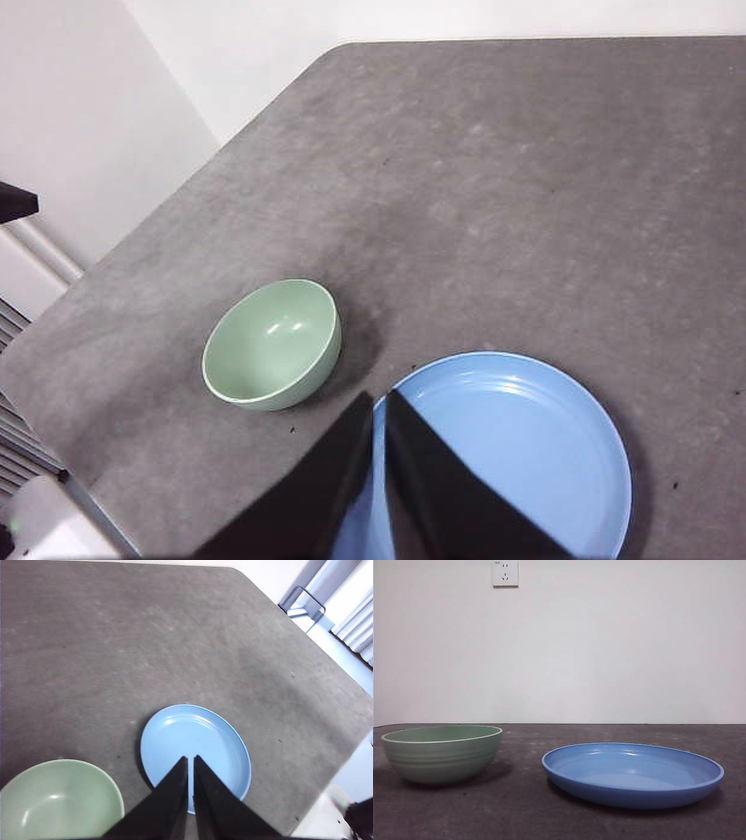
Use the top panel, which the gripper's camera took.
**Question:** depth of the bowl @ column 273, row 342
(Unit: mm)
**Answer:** about 568 millimeters

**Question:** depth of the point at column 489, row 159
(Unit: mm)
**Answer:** about 636 millimeters

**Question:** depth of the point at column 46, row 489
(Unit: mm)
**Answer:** about 542 millimeters

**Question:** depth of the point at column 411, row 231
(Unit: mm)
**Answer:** about 604 millimeters

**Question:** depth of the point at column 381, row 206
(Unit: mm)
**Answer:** about 652 millimeters

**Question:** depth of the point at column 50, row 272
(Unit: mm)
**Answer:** about 1369 millimeters

